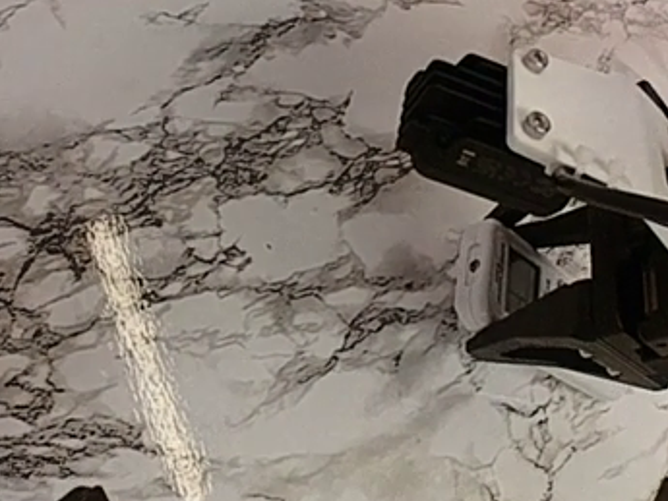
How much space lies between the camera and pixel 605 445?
317mm

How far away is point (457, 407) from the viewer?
0.970ft

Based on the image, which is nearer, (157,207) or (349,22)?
(157,207)

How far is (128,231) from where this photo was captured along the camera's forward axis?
269mm

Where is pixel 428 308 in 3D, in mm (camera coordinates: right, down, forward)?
(45, 28, 308)

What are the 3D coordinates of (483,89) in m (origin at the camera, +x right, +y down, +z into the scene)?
(0.040, -0.043, 0.170)

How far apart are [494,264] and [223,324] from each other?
114 mm

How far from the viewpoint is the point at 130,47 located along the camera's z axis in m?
0.298

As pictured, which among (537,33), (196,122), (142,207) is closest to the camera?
(142,207)

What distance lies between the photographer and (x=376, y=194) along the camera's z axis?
12.59 inches

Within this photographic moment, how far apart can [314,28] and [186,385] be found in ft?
0.660

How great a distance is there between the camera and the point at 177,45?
1.010 ft

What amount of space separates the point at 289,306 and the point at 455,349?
8.3 centimetres

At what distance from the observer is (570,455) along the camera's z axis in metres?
0.308

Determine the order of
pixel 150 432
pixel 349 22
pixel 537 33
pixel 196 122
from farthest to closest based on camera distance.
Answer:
1. pixel 537 33
2. pixel 349 22
3. pixel 196 122
4. pixel 150 432

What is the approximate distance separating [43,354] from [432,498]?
0.175m

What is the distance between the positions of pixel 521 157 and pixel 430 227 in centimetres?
15.9

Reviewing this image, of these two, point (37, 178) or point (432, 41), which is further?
point (432, 41)

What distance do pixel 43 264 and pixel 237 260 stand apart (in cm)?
8.3

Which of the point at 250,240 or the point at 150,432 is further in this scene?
the point at 250,240

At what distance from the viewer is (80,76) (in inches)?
11.15

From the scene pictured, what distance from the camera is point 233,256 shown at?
0.282m

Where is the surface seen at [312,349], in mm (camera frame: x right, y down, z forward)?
(-9, 43, 281)
